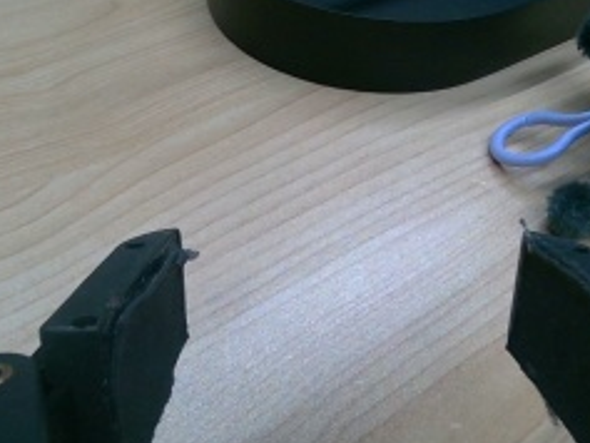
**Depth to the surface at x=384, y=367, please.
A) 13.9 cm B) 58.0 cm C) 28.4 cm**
A

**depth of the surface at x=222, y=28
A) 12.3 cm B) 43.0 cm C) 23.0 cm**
C

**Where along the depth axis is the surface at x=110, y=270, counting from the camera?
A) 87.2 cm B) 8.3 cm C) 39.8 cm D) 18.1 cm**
B

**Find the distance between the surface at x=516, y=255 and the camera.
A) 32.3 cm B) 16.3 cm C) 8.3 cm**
B

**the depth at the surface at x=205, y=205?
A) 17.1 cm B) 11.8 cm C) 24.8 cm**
A

